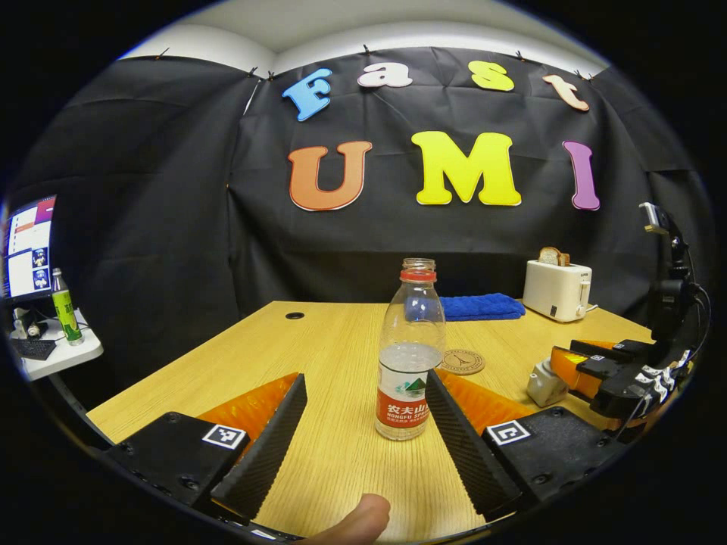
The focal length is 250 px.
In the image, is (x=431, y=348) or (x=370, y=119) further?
(x=370, y=119)

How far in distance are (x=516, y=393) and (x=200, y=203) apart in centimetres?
94.4

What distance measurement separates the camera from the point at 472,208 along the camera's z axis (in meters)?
0.64

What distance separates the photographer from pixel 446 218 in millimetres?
660

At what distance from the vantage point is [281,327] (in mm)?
511

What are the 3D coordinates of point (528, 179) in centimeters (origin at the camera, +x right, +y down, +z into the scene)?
(52.3, -34.1, 58.4)

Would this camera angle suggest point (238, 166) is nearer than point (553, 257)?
No

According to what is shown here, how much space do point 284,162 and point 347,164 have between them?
0.24 meters

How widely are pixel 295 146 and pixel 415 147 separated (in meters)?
0.42

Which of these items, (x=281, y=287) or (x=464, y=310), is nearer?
(x=464, y=310)

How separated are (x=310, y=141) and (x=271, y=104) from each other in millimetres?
345

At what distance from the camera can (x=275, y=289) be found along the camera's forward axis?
793 mm

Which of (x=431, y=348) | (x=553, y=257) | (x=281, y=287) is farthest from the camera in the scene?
(x=281, y=287)

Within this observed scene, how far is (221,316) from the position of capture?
714 millimetres

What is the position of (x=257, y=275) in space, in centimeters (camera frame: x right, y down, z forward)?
(-36.7, 0.9, 78.6)

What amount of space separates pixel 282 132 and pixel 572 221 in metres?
1.09

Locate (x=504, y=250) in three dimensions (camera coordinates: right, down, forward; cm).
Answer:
(41.7, -7.4, 62.8)

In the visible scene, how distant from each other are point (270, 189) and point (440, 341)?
0.78 metres

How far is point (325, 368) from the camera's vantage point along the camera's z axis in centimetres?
34.4

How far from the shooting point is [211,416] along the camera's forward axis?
7.7 centimetres

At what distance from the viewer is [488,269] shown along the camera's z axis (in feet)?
2.14

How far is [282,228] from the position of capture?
2.446ft

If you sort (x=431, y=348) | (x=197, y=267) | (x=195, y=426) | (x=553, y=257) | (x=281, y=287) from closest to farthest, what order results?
(x=195, y=426) < (x=431, y=348) < (x=553, y=257) < (x=197, y=267) < (x=281, y=287)
